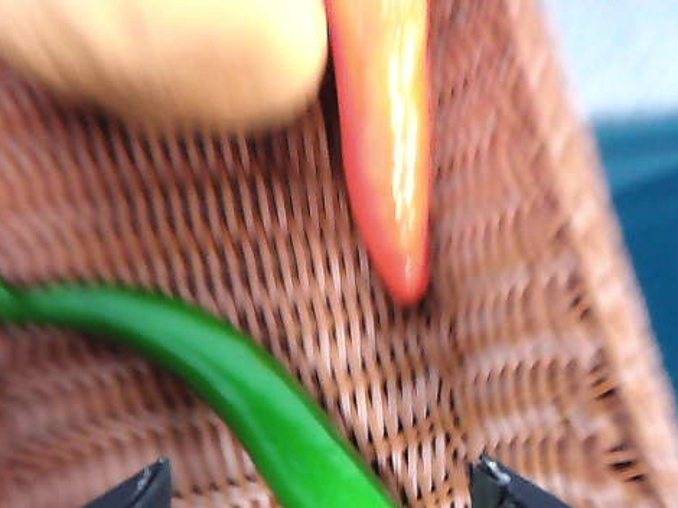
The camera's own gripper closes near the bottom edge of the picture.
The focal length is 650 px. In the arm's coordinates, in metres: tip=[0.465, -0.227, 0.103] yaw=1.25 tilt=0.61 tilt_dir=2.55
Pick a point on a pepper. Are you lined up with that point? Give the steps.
Pepper: pixel (286, 432)
Where the gripper would land, going straight down: (295, 503)
Offset right in the picture ~ -0.003 m
Offset up in the picture ~ 0.018 m
Picture right, in the arm's axes = (cos(yaw), sin(yaw)) = (cos(1.25), sin(1.25)) = (0.315, 0.949)
Picture up, in the arm's axes = (-sin(yaw), cos(yaw)) = (-0.949, 0.315)
Move = offset right * picture right + offset up * picture up = -0.003 * (0.315, 0.949) + 0.018 * (-0.949, 0.315) = (-0.018, 0.003) m
Goal = tip + move = (0.465, -0.227) + (-0.018, 0.003) = (0.447, -0.224) m
Distance to move = sqrt((-0.018)**2 + 0.003**2) = 0.018 m
Lined up (within 0.02 m)? 0.018 < 0.02, so yes
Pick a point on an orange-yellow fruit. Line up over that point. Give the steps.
Orange-yellow fruit: pixel (155, 58)
Where the gripper would land, going straight down: (295, 503)
Offset right in the picture ~ -0.039 m
Offset up in the picture ~ 0.110 m
Picture right, in the arm's axes = (cos(yaw), sin(yaw)) = (cos(1.25), sin(1.25)) = (0.315, 0.949)
Picture up, in the arm's axes = (-sin(yaw), cos(yaw)) = (-0.949, 0.315)
Move = offset right * picture right + offset up * picture up = -0.039 * (0.315, 0.949) + 0.110 * (-0.949, 0.315) = (-0.117, -0.002) m
Goal = tip + move = (0.465, -0.227) + (-0.117, -0.002) = (0.348, -0.229) m
Distance to move = sqrt((-0.117)**2 + (-0.002)**2) = 0.117 m
Already lined up (within 0.02 m)? 0.117 >= 0.02, so no
